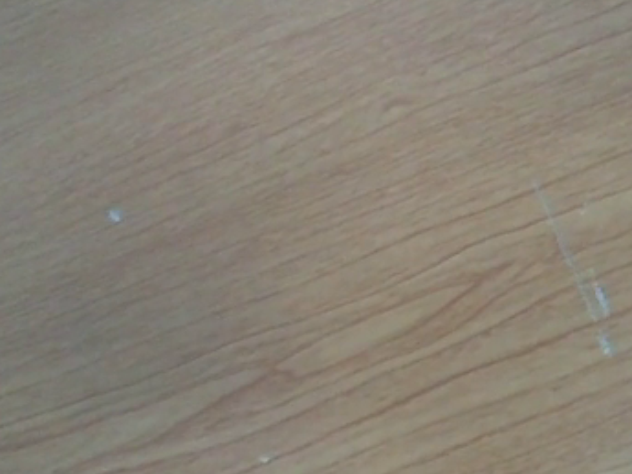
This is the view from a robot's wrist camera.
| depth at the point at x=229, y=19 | 8.1 inches |
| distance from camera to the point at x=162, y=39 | 8.2 inches |
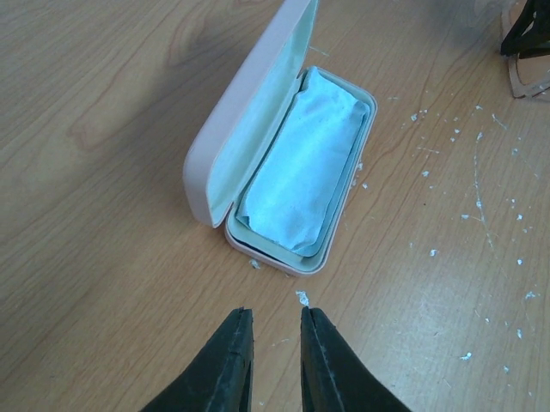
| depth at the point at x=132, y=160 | 8.8 inches |
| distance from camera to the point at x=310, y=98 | 10.1 inches |
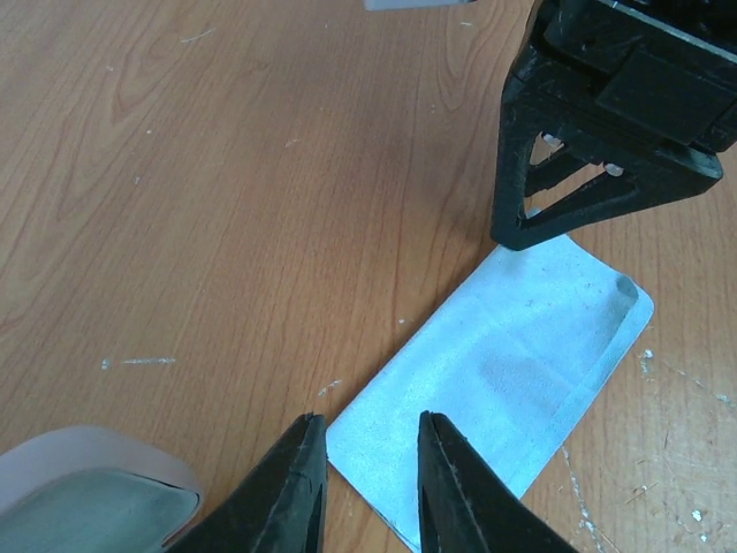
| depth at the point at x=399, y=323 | 7.7 inches |
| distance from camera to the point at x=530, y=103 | 5.0 inches |
